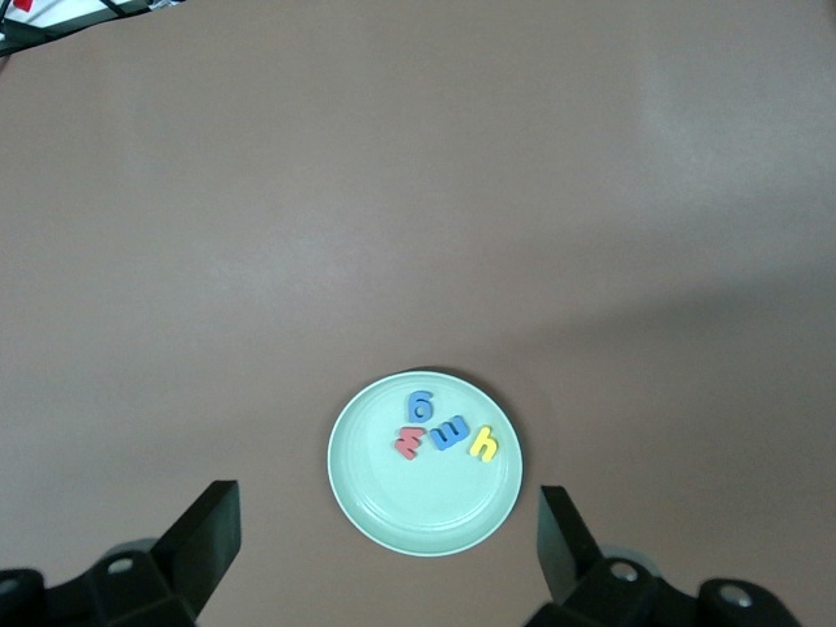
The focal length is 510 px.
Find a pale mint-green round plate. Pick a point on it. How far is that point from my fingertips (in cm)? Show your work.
Where the fingertips would meet: at (390, 510), depth: about 16.4 cm
Pale mint-green round plate: at (434, 503), depth: about 54.5 cm
Ahead = object depth - fingertip depth = 54.5 - 16.4 = 38.1 cm
Right of the fingertips: about 2.4 cm
Down from the fingertips: about 13.7 cm
Straight-line distance = sqrt(ahead^2 + right^2 + down^2) = sqrt(38.1^2 + 2.4^2 + 13.7^2) = 40.6 cm
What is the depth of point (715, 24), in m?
0.465
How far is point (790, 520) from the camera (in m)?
0.515
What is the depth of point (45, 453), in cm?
58.7
